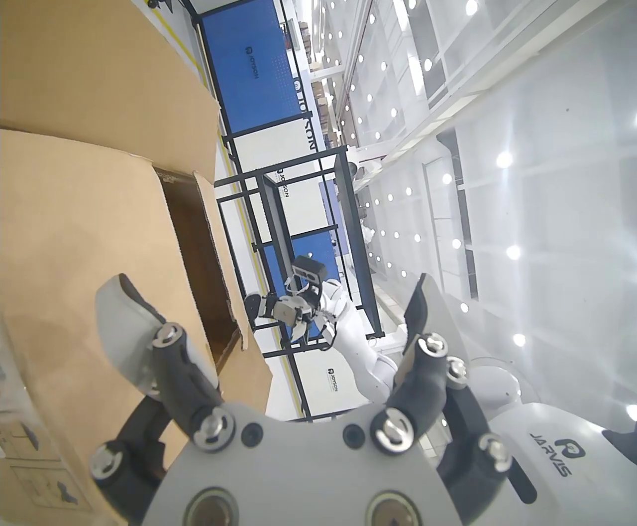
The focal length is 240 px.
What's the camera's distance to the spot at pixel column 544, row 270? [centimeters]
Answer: 343.2 centimeters
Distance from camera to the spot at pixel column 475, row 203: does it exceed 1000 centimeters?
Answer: No
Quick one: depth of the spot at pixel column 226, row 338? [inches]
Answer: 13.7 inches
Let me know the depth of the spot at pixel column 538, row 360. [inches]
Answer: 145.8 inches
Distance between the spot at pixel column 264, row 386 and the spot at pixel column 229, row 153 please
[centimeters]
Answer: 322.6 centimeters
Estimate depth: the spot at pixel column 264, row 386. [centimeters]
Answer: 39.2 centimeters
